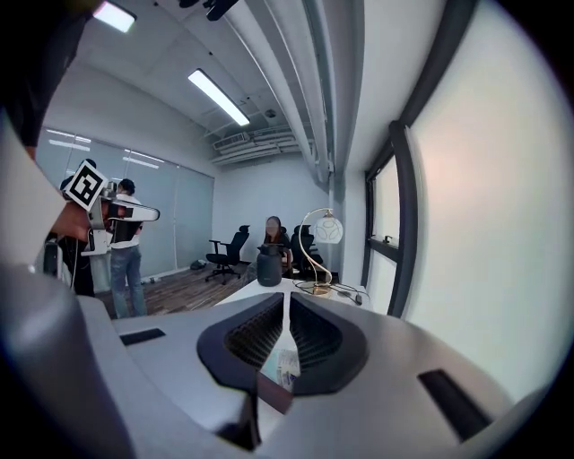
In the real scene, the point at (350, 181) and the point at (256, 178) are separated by 2.32 m, point to point.
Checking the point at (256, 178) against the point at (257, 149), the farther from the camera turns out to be the point at (256, 178).
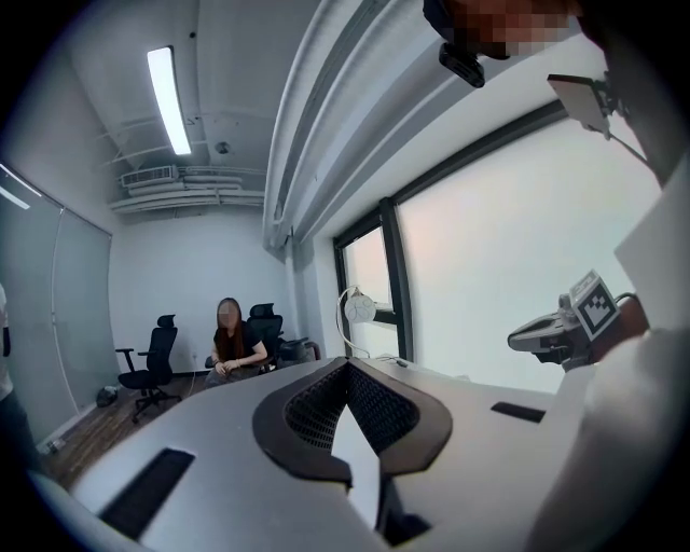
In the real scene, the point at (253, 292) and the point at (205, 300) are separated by 0.77 m, point to point.
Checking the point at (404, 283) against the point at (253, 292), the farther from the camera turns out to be the point at (253, 292).
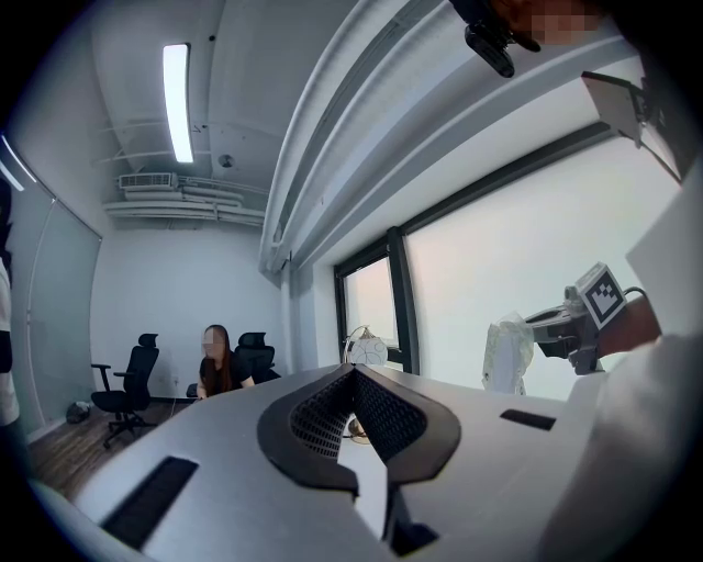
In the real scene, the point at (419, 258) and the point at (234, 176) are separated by 2.61 m, point to point.
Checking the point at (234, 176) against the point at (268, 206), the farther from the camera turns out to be the point at (234, 176).
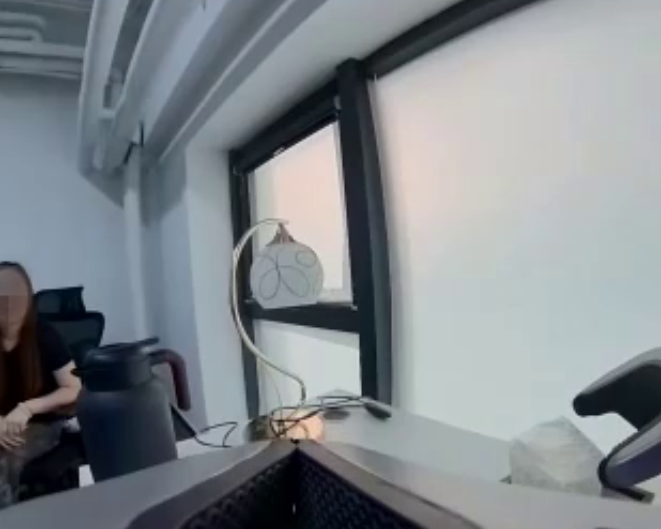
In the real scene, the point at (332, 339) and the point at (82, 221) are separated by 2.08 m, point to point.
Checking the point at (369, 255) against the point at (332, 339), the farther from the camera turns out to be the point at (332, 339).
